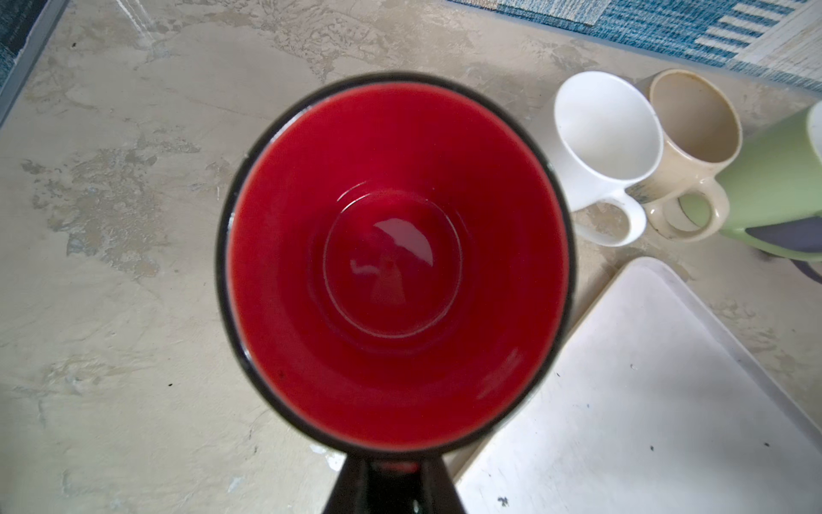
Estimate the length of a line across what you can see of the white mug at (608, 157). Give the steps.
Physical size ≈ 11.2 cm
Opposite edges: (571, 77), (642, 231)
Size in pixels = √((642 - 571)² + (231 - 77)²) = 170 px
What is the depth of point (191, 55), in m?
0.29
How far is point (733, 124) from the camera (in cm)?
23.4
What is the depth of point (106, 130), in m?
0.26
